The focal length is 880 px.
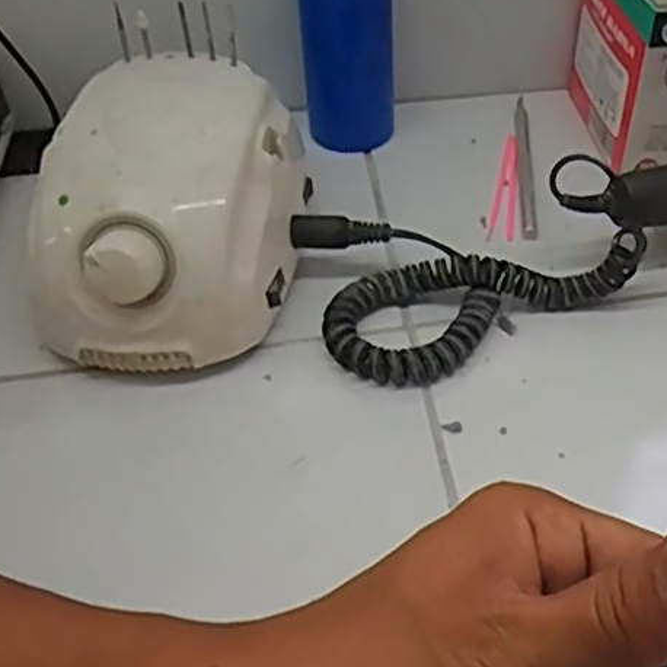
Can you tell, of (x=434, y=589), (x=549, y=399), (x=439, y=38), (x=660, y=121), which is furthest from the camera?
(x=439, y=38)

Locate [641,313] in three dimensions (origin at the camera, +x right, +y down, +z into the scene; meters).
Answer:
(0.147, -0.009, 0.403)

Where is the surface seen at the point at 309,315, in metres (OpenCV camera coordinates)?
(-0.011, -0.009, 0.411)

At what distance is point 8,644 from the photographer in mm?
250

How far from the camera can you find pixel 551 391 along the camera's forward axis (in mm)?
374

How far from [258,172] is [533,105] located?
0.713 ft

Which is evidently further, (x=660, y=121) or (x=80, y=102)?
(x=660, y=121)

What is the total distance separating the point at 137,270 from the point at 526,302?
17.6 cm

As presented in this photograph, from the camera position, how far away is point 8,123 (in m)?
0.481

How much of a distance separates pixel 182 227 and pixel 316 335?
0.078 m

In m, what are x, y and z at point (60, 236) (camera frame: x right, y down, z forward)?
(-0.109, -0.040, 0.371)

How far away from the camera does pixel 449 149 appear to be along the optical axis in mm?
500

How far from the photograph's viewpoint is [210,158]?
37.8 cm

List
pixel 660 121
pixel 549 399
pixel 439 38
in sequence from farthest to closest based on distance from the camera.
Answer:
1. pixel 439 38
2. pixel 660 121
3. pixel 549 399

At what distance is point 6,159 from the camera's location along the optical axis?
0.478 metres

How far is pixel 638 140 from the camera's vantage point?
17.64 inches

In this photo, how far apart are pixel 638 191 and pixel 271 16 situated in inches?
8.38

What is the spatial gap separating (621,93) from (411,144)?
12.4 centimetres

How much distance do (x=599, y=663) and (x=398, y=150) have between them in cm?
35.3

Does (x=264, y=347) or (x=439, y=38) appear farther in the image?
(x=439, y=38)

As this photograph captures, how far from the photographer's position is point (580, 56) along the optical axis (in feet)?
1.626

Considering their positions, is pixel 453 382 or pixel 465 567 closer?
pixel 465 567

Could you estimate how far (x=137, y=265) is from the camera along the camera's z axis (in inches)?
13.81
